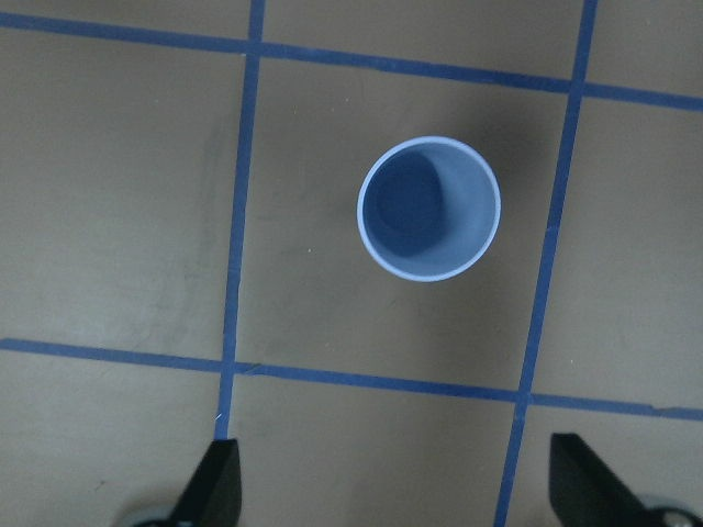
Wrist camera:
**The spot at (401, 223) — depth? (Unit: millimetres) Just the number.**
382

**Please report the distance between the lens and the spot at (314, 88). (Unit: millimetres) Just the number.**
365

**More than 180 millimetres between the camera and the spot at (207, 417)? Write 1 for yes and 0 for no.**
1

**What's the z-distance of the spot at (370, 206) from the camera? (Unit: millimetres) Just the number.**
376

